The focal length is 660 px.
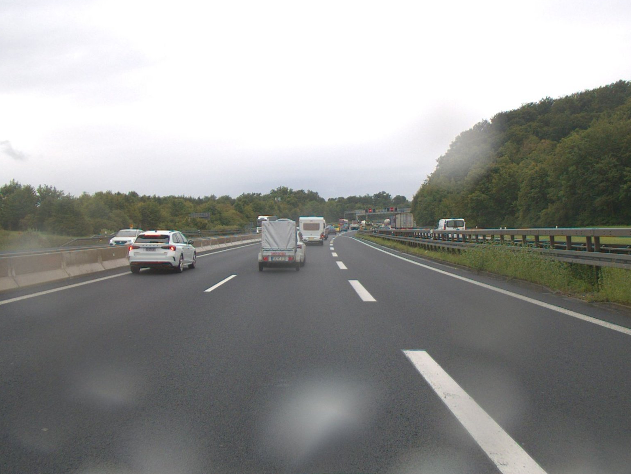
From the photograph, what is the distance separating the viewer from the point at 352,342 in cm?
910

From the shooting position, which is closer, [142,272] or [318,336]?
[318,336]

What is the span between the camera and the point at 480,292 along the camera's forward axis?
54.0 ft

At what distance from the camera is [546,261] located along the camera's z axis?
61.0 feet

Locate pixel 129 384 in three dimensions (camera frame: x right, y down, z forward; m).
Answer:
(-1.84, 1.39, 6.56)

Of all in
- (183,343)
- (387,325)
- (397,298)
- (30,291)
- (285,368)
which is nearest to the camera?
(285,368)

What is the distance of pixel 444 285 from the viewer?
60.9 ft

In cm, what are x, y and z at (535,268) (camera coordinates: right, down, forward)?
(625, 86, 1875)

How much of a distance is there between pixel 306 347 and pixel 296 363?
3.34ft

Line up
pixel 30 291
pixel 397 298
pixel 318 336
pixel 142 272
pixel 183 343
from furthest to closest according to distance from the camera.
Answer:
pixel 142 272
pixel 30 291
pixel 397 298
pixel 318 336
pixel 183 343

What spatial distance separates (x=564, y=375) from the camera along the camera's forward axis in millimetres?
7069

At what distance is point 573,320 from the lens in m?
11.4

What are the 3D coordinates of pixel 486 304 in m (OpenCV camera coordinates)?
(3.54, 1.33, 13.71)

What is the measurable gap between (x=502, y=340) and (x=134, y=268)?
619 inches

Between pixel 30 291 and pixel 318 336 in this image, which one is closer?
pixel 318 336

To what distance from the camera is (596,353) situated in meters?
8.30

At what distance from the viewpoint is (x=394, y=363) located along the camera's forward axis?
25.4 ft

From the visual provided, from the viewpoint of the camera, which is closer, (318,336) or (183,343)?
(183,343)

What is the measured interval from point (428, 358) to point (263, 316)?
4456 millimetres

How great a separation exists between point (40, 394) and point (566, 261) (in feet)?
48.9

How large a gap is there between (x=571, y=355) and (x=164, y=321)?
20.9 ft

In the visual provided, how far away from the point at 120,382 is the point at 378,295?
9316mm

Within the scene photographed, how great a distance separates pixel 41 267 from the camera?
18.6m
